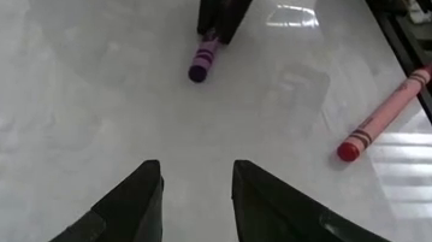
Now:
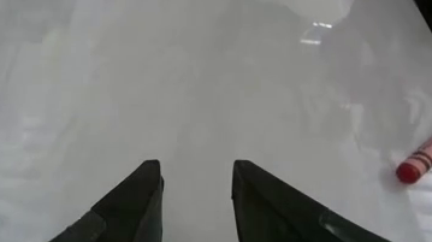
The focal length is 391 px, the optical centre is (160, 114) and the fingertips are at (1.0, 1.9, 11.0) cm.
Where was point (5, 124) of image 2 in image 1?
out of view
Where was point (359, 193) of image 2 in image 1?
[305, 175]
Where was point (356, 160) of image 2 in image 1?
[303, 142]
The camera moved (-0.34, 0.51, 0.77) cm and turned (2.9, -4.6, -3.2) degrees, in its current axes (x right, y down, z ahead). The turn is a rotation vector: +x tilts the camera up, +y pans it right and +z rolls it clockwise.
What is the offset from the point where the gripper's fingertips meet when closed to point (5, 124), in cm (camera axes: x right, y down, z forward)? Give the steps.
Same point in image 1: out of view, so can't triangulate
Depth by eye ~ 15.3 cm
Right of the camera = (x - centre x) * depth / focal length = (5 - 160) * 15.3 / 391 = -6.1 cm
Down from the camera = (y - centre y) * depth / focal length = (124 - 114) * 15.3 / 391 = 0.4 cm
Offset = (right, down, depth) - fingertips = (-6.1, 0.4, 15.3) - (1.0, 1.9, 11.0) = (-7.1, -1.5, 4.3) cm
Would the fingertips close on that exact spot? no
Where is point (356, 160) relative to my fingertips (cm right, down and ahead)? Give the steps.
Same point in image 1: (303, 142)
Lens distortion: small, but the parallax is too slight for a reliable depth
Depth by eye ~ 17.2 cm
Right of the camera = (x - centre x) * depth / focal length = (356 - 160) * 17.2 / 391 = 8.6 cm
Down from the camera = (y - centre y) * depth / focal length = (160 - 114) * 17.2 / 391 = 2.0 cm
Offset = (right, down, depth) - fingertips = (8.6, 2.0, 17.2) - (1.0, 1.9, 11.0) = (7.6, 0.1, 6.2) cm
Would the fingertips close on that exact spot? no
